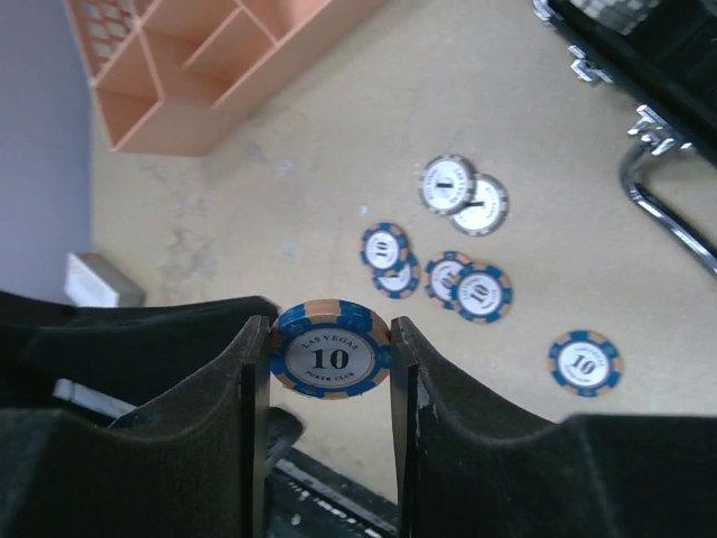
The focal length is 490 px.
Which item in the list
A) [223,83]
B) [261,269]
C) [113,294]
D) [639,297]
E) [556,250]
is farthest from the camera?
[113,294]

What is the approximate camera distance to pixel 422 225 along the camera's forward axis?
1.125ft

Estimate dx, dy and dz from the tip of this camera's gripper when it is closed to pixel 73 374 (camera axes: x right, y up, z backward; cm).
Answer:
(-10.5, -2.4, -3.7)

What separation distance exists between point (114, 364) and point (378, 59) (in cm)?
26.9

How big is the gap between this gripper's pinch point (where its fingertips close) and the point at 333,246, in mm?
243

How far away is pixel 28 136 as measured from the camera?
1.801 feet

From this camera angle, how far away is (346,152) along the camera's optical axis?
37.2cm

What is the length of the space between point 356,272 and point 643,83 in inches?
8.61

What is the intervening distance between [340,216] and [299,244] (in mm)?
49

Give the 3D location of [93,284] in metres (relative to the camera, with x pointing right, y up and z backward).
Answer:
(-0.307, -0.017, -0.549)

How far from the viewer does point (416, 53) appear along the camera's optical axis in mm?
331

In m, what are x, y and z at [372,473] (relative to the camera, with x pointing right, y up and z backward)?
(0.011, -0.167, -0.395)

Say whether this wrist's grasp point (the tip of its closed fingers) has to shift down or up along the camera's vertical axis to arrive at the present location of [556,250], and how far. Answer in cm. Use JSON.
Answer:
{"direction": "up", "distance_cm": 2.9}

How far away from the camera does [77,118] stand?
59.0 centimetres

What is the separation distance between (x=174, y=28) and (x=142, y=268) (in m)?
0.278

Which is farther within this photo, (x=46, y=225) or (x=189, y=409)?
(x=46, y=225)

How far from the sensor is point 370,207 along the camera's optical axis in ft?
1.199

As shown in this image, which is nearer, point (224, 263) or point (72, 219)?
point (224, 263)

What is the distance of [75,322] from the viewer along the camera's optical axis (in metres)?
0.182

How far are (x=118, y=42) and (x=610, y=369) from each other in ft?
1.559

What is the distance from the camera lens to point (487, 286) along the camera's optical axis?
0.317m

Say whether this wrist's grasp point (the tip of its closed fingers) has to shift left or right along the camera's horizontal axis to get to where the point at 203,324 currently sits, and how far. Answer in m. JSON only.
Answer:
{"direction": "left", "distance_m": 0.053}

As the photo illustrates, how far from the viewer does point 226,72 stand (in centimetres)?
39.4

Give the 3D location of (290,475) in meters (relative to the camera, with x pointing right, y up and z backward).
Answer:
(-0.064, -0.193, -0.448)

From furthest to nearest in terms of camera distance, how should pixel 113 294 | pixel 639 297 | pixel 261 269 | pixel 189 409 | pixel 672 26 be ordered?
pixel 113 294 → pixel 261 269 → pixel 639 297 → pixel 672 26 → pixel 189 409

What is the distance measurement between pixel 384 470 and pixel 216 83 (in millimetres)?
343

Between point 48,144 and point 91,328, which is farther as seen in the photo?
point 48,144
